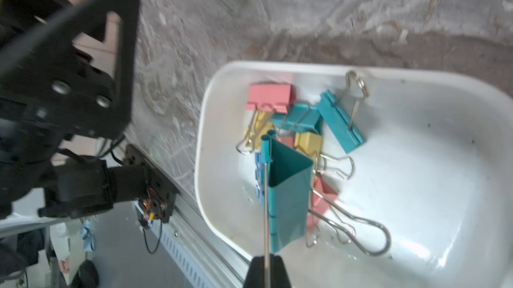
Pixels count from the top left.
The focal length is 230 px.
How wide should I open the fingers to get around the teal clip near x=302, y=120, in cm? Just the number.
=> 2.7
